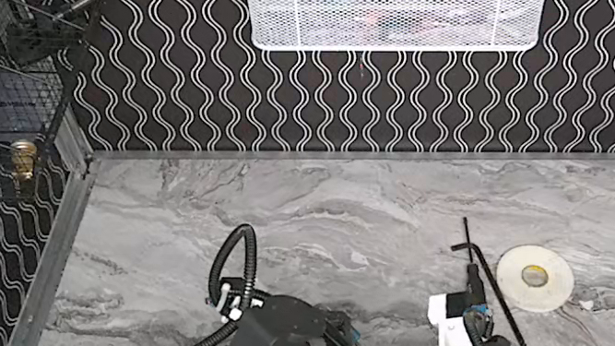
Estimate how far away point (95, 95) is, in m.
1.165
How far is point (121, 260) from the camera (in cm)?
109.0
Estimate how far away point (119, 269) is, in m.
1.071
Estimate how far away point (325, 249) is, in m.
1.100
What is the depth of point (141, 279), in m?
1.061
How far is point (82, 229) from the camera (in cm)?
113.1
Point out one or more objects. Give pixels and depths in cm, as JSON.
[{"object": "brass padlock in basket", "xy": [23, 149], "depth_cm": 82.4}]
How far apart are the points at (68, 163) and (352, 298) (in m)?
0.596
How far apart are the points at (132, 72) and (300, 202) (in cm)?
35.0
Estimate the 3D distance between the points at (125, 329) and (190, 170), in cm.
31.9
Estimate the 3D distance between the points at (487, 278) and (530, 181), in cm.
23.1
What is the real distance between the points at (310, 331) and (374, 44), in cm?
49.8
